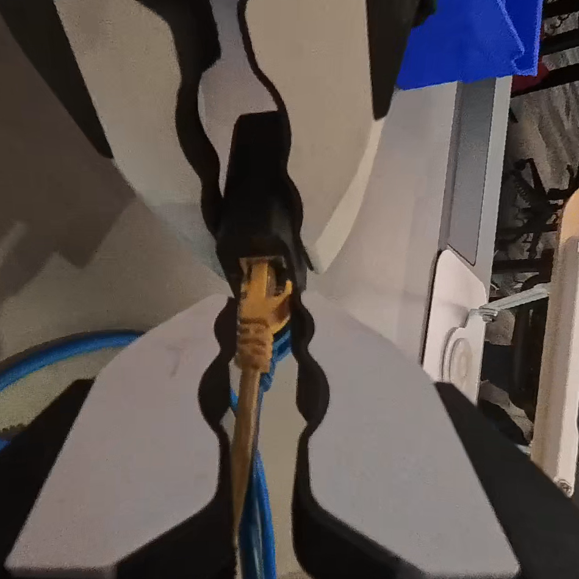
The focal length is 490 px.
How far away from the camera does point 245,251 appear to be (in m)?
0.140

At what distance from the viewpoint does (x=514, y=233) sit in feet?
9.427

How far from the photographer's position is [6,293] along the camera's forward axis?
182mm

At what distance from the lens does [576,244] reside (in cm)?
40.8

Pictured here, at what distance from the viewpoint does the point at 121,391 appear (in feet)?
0.291

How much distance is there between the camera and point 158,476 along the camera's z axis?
0.071 m

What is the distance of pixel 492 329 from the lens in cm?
294.7

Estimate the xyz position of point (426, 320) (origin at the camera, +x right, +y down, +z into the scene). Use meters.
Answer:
(0.134, 0.035, 0.494)

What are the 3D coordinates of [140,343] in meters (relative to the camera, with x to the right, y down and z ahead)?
(-0.032, 0.012, 0.102)

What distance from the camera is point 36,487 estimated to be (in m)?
0.069

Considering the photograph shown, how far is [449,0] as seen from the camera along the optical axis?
1.057ft

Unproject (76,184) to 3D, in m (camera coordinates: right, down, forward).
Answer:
(-0.090, -0.042, 0.207)
